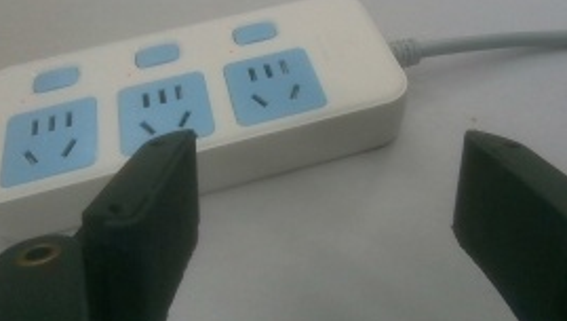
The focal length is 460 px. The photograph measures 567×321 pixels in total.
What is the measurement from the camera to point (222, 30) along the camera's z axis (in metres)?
0.197

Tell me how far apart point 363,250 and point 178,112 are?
8.5 centimetres

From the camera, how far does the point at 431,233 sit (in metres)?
0.169

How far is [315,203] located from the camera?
0.179m

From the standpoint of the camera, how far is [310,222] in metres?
0.175

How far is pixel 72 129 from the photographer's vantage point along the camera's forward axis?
0.557 feet

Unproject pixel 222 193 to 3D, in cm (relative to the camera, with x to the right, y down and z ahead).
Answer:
(-2.4, 1.3, 18.4)

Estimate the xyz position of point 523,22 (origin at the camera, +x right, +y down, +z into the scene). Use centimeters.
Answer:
(12.4, -7.1, 23.0)

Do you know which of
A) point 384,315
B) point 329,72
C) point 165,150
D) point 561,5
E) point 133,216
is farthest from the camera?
point 561,5

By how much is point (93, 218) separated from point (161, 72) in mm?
124

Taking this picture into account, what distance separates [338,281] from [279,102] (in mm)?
67

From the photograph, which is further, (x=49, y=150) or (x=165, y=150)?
(x=49, y=150)

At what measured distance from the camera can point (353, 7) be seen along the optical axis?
0.656ft

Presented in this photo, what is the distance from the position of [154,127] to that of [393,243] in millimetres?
96

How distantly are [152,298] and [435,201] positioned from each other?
0.426 feet

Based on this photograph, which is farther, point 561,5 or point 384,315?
point 561,5

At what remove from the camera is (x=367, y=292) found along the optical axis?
15.9cm

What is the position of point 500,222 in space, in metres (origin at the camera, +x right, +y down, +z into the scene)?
(0.039, 0.011, 0.083)

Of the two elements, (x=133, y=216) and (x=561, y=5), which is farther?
(x=561, y=5)

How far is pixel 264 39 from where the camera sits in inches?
7.51

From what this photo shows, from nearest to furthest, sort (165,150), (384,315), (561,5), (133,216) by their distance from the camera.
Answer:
1. (133,216)
2. (165,150)
3. (384,315)
4. (561,5)

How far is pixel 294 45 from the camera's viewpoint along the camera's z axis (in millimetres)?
188

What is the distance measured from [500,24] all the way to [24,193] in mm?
228
